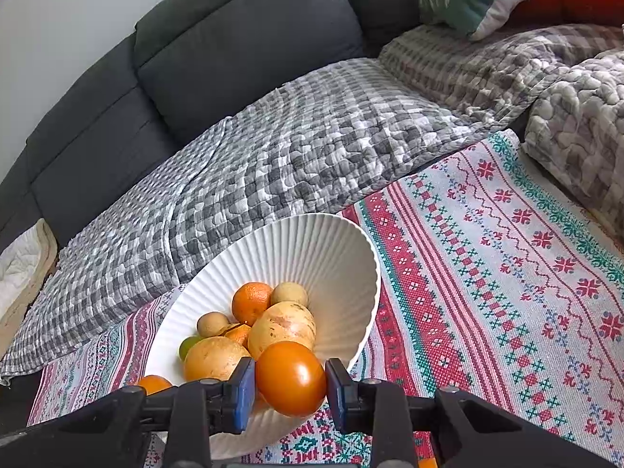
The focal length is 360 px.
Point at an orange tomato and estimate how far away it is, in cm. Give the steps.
Position in the image: (291, 381)
Edges: (263, 351), (319, 406)
Size in the image = sqrt((319 - 263)^2 + (406 - 351)^2) = 78 px
Real size: about 3.0 cm
Depth = focal length * real size / size in the image = 360 * 3.0 / 78 = 13.8 cm
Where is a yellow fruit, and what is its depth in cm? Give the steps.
Position in the image: (286, 320)
Edges: (248, 335), (314, 322)
Size in the image = sqrt((314 - 248)^2 + (335 - 322)^2) = 67 px
Real size: about 4.4 cm
Depth = focal length * real size / size in the image = 360 * 4.4 / 67 = 23.6 cm
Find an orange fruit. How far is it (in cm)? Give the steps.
Position in the image: (251, 299)
Edges: (235, 318), (266, 284)
Size in the image = sqrt((266 - 235)^2 + (318 - 284)^2) = 46 px
Real size: about 3.6 cm
Depth = focal length * real size / size in the image = 360 * 3.6 / 46 = 28.2 cm
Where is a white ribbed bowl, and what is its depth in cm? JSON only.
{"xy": [325, 254], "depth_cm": 27.2}
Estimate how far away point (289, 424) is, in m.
0.177
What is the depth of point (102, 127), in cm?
85.1
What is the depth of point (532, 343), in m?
0.156
